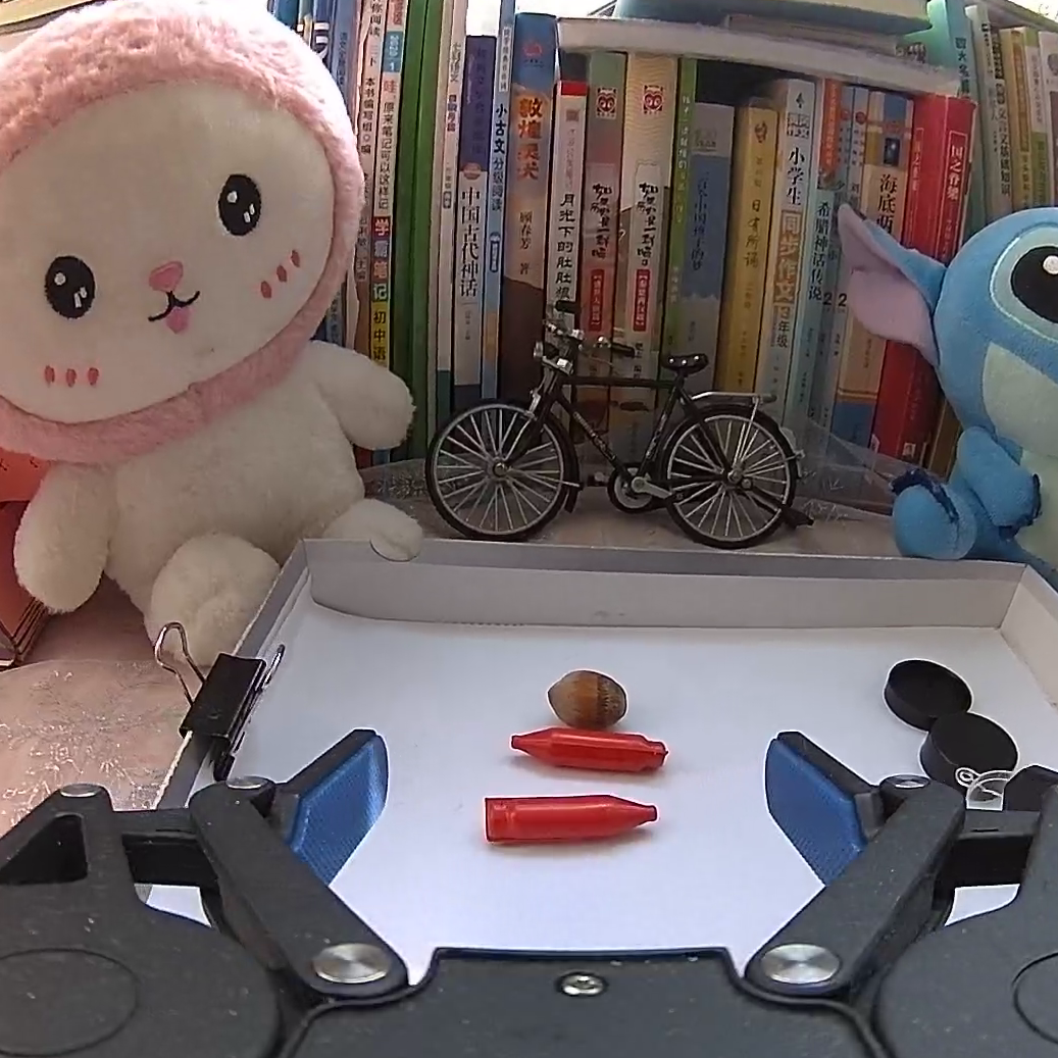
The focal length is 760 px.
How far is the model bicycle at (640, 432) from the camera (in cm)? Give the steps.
Real span: about 16.8 cm
Opposite edges: (444, 426), (788, 438)
Span in pixels = sqrt((788 - 444)^2 + (438 - 426)^2) = 344 px
Distance = focal length * real span / span in pixels = 760 * 16.8 / 344 = 37.1 cm
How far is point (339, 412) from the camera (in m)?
0.293
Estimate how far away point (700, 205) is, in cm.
35.7
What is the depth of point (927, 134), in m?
0.312
